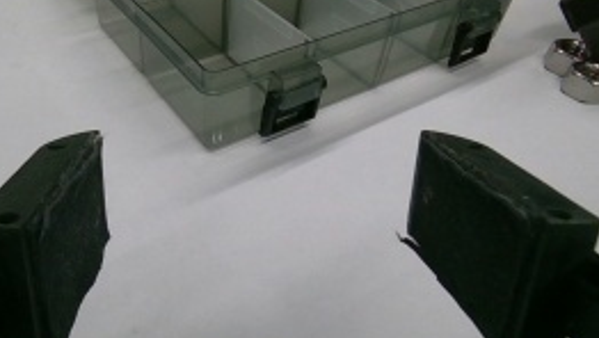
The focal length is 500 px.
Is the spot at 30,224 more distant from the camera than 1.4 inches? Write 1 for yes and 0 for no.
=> 1
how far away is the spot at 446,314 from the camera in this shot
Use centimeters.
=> 17.3 centimeters
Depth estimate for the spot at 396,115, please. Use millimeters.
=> 247 millimeters
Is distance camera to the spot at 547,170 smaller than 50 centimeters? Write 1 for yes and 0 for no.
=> 1
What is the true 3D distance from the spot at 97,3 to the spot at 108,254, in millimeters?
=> 156 millimeters
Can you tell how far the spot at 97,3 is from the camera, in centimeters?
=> 25.7 centimeters
